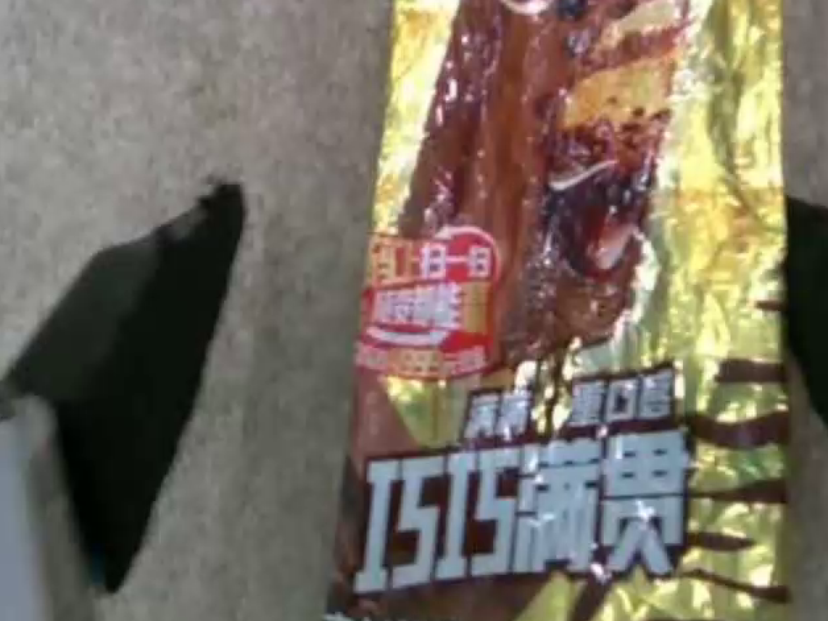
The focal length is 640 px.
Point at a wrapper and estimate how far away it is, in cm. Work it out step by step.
Position in the image: (568, 458)
Edges: (377, 187), (781, 187)
Size in the image = 781 - 377 = 404 px
Real size ~ 6.8 cm
Depth = focal length * real size / size in the image = 640 * 6.8 / 404 = 10.8 cm
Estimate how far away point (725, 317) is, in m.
0.10
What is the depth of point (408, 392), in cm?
11.0
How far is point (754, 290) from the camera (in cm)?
10.1
